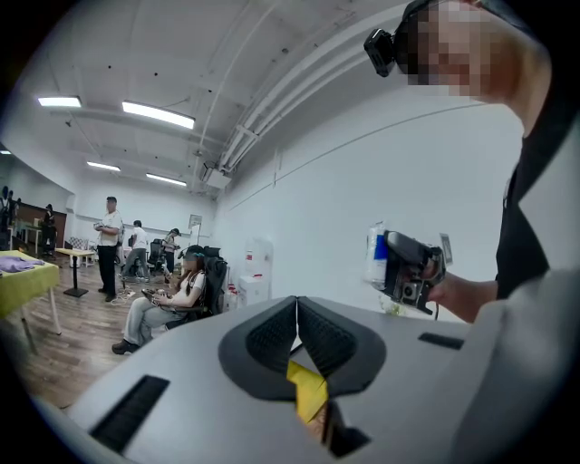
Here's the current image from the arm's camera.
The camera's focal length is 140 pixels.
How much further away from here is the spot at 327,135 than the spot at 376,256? 1.10 m
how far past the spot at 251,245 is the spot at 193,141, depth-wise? 0.87 m
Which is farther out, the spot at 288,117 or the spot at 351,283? The spot at 288,117
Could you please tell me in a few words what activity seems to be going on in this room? People testing or operating handheld devices
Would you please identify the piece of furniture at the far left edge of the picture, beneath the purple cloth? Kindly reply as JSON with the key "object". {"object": "table"}
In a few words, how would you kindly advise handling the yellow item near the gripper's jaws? Grip it gently and evenly
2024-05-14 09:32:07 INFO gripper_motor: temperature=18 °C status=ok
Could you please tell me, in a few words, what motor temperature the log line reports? 18 °C
